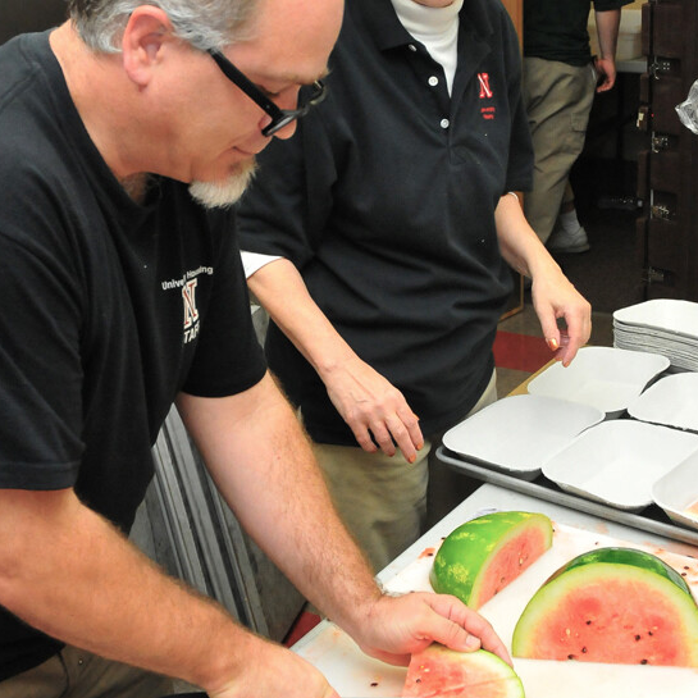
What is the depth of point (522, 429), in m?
2.168
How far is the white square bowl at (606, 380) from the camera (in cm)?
241.8
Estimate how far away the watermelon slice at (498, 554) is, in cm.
173.8
